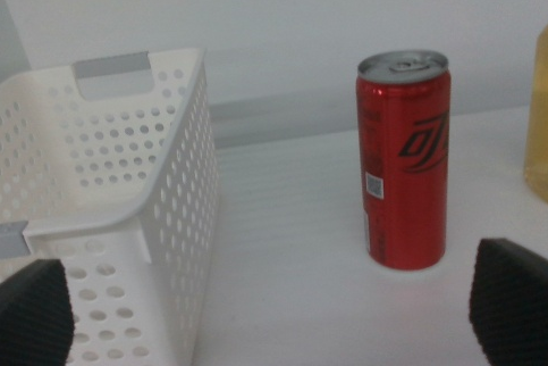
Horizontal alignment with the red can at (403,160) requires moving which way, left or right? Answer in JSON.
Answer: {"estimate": "right"}
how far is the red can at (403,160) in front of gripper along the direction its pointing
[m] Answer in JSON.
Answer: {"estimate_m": 0.198}
